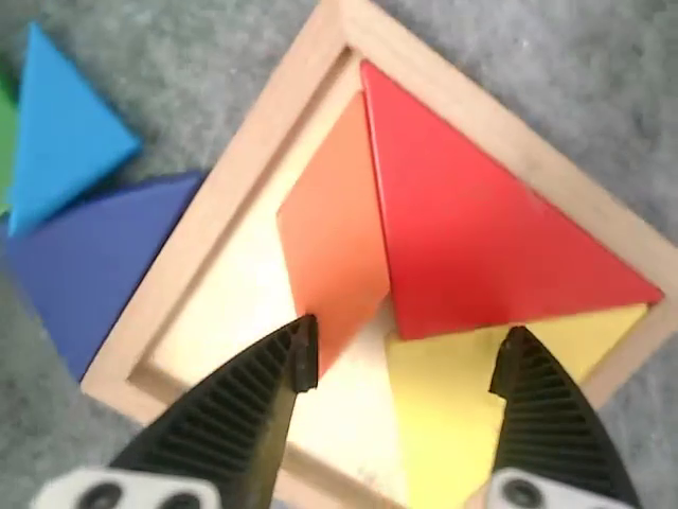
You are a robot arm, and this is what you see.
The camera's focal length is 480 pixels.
### Which is farther from the spot the photo was taken from, the light blue triangle located at [64, 133] or the spot at [421, 475]?
the spot at [421, 475]

### Which is farther from the spot the photo was taken from, the square wooden tray located at [265, 117] or the spot at [52, 383]?
the spot at [52, 383]

### Can you tell how far the red triangle located at [477, 233] is from the camera? No need to be exact. Say it as you would aloud.
twelve centimetres

### For this image, is the spot at [212, 163] less than 20 centimetres away from the camera? Reply YES or NO.
YES

### Looking at this photo, what's the depth of the spot at [340, 206]? No need to be exact. Say it as you would aloud.
twelve centimetres

### Can you estimate how far the light blue triangle located at [64, 133] is from the spot at [546, 157]? No need to be exact. Say it as you would aloud.
eleven centimetres

### Let me know whether the spot at [83, 18] is farther from the camera than 6.1 centimetres. Reply YES or NO.
YES

